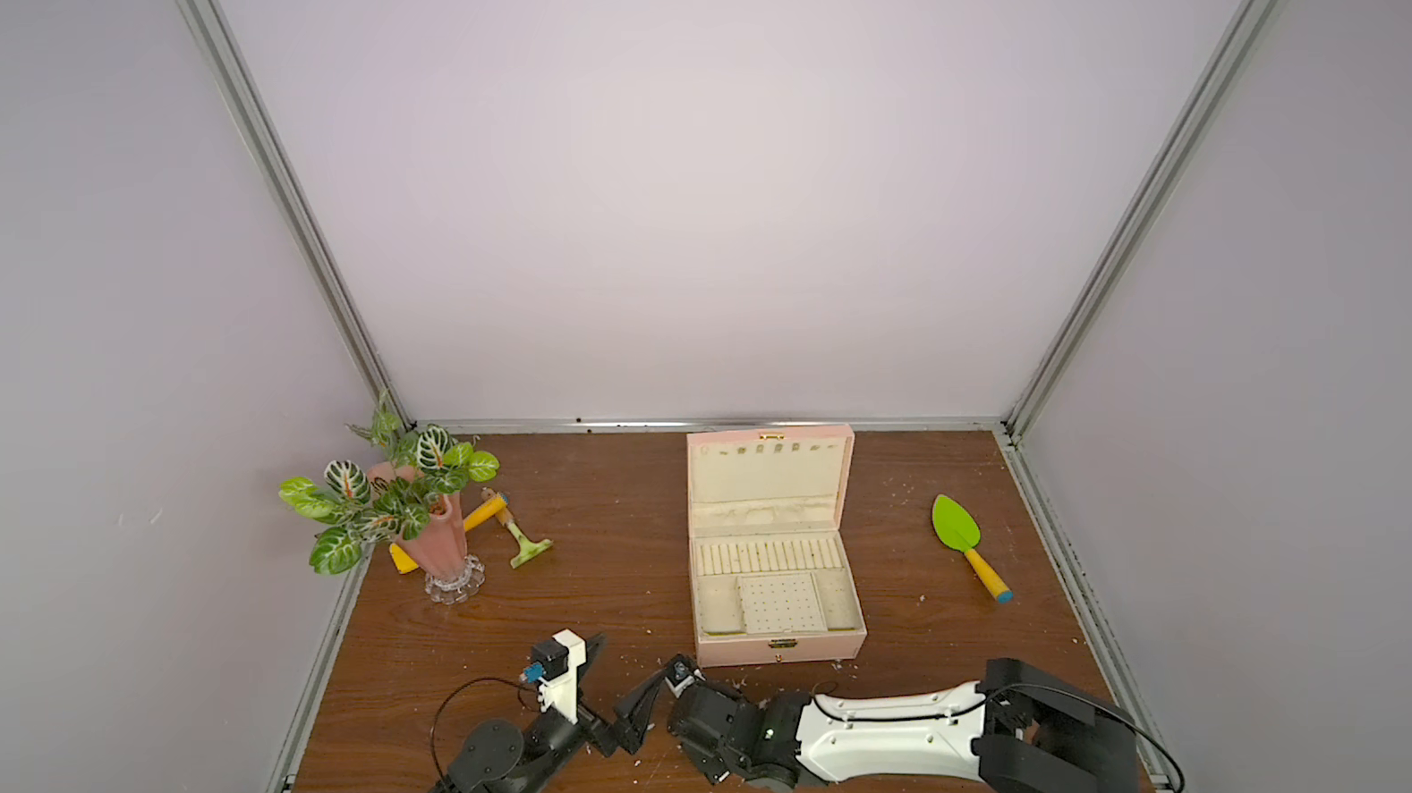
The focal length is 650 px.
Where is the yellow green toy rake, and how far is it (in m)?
(528, 549), 1.053 m
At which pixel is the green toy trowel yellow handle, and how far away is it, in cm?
(954, 525), 109.1 cm
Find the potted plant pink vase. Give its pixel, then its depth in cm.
(410, 497), 87.4 cm
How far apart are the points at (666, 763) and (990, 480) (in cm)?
75.7
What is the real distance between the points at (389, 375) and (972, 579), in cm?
106.7
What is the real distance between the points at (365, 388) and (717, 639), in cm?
77.3
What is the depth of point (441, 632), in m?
0.982
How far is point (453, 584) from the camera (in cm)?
99.2
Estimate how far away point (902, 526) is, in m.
1.091
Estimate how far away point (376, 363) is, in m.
1.140
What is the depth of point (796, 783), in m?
0.611
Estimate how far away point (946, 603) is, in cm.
99.5
